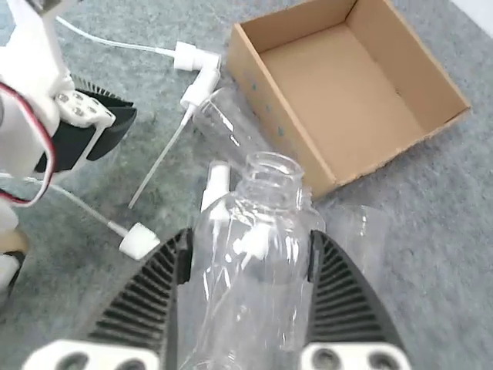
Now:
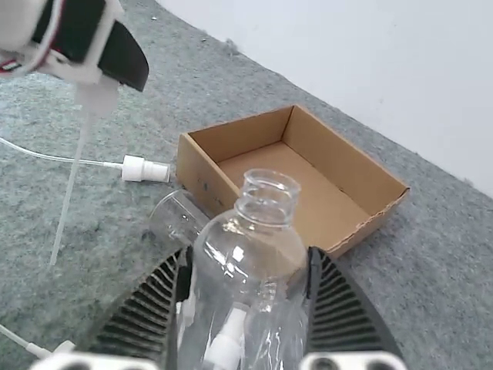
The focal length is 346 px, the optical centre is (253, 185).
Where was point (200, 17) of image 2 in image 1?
out of view
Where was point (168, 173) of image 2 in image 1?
[219, 63]
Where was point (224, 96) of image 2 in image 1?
out of view
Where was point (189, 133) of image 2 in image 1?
[242, 24]
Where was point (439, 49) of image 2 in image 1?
out of view
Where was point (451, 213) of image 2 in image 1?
out of view
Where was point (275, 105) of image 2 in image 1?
out of view
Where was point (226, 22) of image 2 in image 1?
out of view
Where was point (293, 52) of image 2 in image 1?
out of view
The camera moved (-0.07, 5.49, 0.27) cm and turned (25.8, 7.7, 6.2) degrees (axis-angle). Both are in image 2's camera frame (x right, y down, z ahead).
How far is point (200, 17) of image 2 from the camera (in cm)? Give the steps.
In image 1: out of view, so can't triangulate
Estimated depth ≈ 60.7 cm
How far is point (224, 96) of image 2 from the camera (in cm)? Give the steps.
In image 1: out of view, so can't triangulate
Estimated depth ≈ 47.0 cm
